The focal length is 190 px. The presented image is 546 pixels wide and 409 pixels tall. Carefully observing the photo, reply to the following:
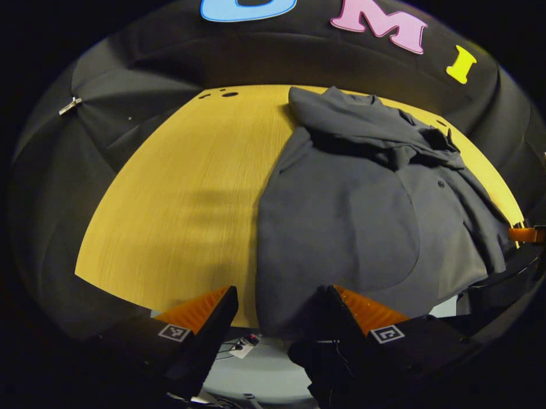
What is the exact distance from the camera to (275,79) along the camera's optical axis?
1.746ft

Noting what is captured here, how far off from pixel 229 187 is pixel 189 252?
101 millimetres

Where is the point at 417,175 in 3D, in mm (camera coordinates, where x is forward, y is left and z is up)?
(233, -234, 56)

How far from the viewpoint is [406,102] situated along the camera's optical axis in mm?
524

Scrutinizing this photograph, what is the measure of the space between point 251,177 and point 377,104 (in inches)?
20.06

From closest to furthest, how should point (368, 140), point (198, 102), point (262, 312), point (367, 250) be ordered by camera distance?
1. point (262, 312)
2. point (367, 250)
3. point (368, 140)
4. point (198, 102)

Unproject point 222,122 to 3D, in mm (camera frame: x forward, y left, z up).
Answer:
(348, 109, 197)

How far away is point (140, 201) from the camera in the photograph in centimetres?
22.0

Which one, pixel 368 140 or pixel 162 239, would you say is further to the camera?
pixel 368 140

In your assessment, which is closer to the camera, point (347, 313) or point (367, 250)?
point (347, 313)

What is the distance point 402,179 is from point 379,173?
0.043m

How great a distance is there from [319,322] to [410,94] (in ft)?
2.923

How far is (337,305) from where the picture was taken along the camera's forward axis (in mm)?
103

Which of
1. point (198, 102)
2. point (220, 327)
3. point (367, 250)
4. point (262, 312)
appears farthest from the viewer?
point (198, 102)

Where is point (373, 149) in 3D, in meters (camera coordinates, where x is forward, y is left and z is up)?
(0.253, -0.157, 0.101)

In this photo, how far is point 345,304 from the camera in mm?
99

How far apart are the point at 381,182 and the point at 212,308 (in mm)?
252

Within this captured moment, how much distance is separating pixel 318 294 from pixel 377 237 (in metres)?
0.092

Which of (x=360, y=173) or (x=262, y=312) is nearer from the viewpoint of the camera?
(x=262, y=312)

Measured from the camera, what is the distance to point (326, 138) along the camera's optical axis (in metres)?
0.276

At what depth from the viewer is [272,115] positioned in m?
0.357

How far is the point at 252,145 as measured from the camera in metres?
0.284

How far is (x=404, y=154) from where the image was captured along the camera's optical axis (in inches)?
9.09
